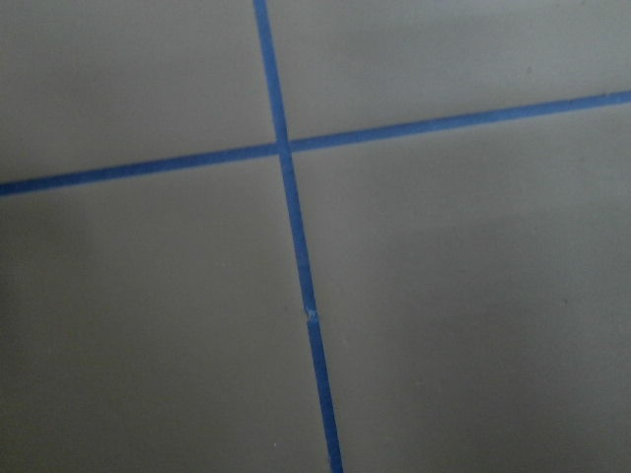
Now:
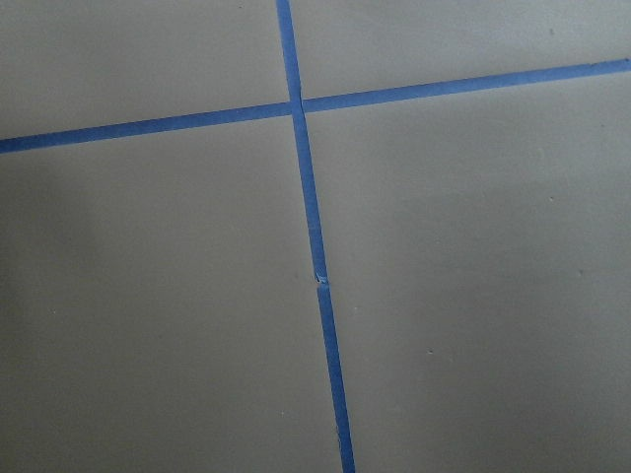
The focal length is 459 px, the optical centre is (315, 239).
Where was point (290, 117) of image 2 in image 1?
[277, 157]
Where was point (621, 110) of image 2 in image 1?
[600, 143]
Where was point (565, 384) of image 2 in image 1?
[552, 412]
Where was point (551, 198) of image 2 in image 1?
[533, 230]
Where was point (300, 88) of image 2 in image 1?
[286, 129]
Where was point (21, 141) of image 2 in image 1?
[19, 185]
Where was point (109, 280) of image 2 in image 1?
[105, 318]
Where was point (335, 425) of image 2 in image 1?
[327, 455]
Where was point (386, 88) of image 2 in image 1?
[370, 127]
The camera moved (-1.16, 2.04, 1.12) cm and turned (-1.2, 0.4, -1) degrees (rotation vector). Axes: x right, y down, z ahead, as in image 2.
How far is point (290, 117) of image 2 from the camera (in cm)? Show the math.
Same point in image 1: (277, 157)
Lens distortion: small
With the camera's turn undone = (277, 157) rotated by (1.2, -0.4, 1) degrees = (275, 146)
Disparity in y = 146 − 117 = 29 px
Pixels from centre = 146 − 239 = -93 px
Depth = (focal length × move down − pixels from centre × move ahead) / disparity = (459 × 2.04 − (-93) × 1.12) / 29 = (936.36 − (-104.16)) / 29 = 1040.52 / 29 = 35.9 cm
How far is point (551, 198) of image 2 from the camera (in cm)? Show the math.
Same point in image 1: (533, 230)
Lens distortion: small
With the camera's turn undone = (533, 230) rotated by (1.2, -0.4, 1) degrees = (529, 224)
Disparity in y = 224 − 198 = 26 px
Pixels from centre = 224 − 239 = -15 px
Depth = (focal length × move down − pixels from centre × move ahead) / disparity = (459 × 2.04 − (-15) × 1.12) / 26 = (936.36 − (-16.8)) / 26 = 953.16 / 26 = 36.7 cm
